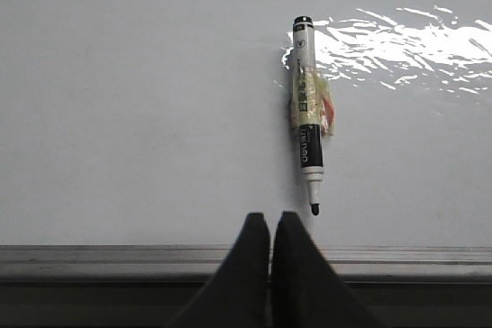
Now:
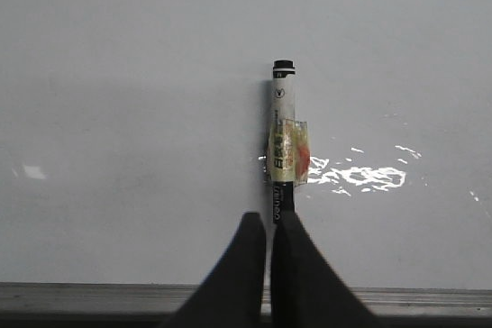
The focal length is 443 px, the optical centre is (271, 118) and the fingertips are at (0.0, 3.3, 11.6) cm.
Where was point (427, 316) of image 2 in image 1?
[478, 275]
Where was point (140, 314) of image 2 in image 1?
[162, 277]
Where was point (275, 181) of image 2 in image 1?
[301, 124]
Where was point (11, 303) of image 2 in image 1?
[25, 267]
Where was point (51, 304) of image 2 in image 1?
[68, 267]
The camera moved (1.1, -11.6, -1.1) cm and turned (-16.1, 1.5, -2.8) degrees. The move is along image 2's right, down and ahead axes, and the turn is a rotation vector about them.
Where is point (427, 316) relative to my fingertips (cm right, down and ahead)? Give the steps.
In image 1: (478, 275)
Lens distortion: small
With the camera's turn undone = (478, 275) rotated by (16.1, -1.5, 2.8) degrees = (448, 152)
Disparity in y = 152 - 316 = -164 px
Pixels from centre = 152 - 118 = 34 px
Depth = (focal length * move down - pixels from centre * move ahead) / disparity = (443 * (-11.6) - 34 * (-1.1)) / (-164) = (-5138.8 - (-37.4)) / (-164) = -5101.4 / (-164) = 31.1 cm
Right of the camera ~ 10.8 cm
Down from the camera ~ 13.8 cm
Offset = (right, down, depth) - fingertips = (10.8, 13.8, 31.1) - (0.0, 3.3, 11.6) = (10.8, 10.5, 19.5) cm
Is that point where the fingertips would close? no
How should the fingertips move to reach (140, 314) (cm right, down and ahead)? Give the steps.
In image 1: (162, 277)
Lens distortion: small
With the camera's turn undone = (162, 277) rotated by (16.1, -1.5, 2.8) degrees = (152, 141)
Disparity in y = 141 - 314 = -173 px
Pixels from centre = 141 - 118 = 23 px
Depth = (focal length * move down - pixels from centre * move ahead) / disparity = (443 * (-11.6) - 23 * (-1.1)) / (-173) = (-5138.8 - (-25.3)) / (-173) = -5113.5 / (-173) = 29.6 cm
Right of the camera ~ -8.7 cm
Down from the camera ~ 12.9 cm
Offset = (right, down, depth) - fingertips = (-8.7, 12.9, 29.6) - (0.0, 3.3, 11.6) = (-8.7, 9.6, 18.0) cm
Is that point where the fingertips would close? no
